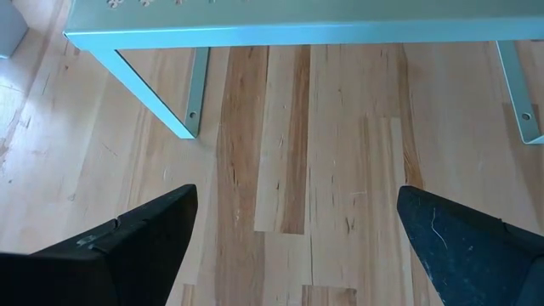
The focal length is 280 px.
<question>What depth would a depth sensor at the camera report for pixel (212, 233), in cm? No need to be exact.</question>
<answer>24 centimeters</answer>
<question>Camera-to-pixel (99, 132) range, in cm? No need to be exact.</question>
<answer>29 centimeters</answer>
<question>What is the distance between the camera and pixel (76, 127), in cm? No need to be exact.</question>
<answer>29 centimeters</answer>
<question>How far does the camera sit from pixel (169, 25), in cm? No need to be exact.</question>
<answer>13 centimeters</answer>
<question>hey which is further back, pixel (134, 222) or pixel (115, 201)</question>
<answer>Pixel (115, 201)</answer>
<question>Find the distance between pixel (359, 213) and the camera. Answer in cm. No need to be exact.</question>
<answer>24 centimeters</answer>
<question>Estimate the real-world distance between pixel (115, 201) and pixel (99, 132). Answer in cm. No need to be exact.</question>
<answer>8 centimeters</answer>
